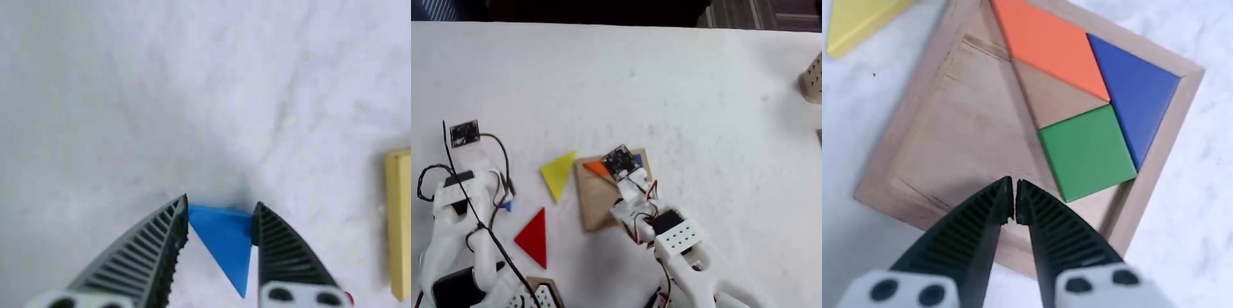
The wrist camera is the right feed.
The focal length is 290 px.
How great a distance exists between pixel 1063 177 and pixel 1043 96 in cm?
3.8

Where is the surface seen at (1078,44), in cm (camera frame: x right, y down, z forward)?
(2.5, -4.8, 13.4)

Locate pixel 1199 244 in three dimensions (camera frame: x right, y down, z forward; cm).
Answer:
(8.3, 4.5, 13.9)

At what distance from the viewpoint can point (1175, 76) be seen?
134mm

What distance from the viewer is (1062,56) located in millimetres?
133

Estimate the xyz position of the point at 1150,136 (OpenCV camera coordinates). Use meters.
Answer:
(0.056, -0.006, 0.131)

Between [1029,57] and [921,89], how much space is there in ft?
0.170

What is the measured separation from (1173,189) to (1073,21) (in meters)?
0.091

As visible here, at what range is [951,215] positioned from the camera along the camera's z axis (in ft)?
0.337

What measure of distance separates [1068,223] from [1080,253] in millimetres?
14

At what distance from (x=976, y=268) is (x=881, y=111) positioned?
91 mm

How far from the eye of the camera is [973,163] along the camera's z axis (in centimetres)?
13.6

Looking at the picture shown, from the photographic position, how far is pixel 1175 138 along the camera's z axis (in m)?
0.133

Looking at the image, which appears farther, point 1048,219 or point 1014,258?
point 1014,258

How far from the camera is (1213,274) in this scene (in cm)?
13.8

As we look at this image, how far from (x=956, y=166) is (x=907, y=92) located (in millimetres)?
40

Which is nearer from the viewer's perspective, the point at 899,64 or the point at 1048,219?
the point at 1048,219

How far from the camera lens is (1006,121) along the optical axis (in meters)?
0.137

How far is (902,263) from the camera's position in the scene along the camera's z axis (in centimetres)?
8.2

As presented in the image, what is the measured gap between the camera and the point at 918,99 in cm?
13.4

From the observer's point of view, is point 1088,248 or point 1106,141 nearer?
point 1088,248
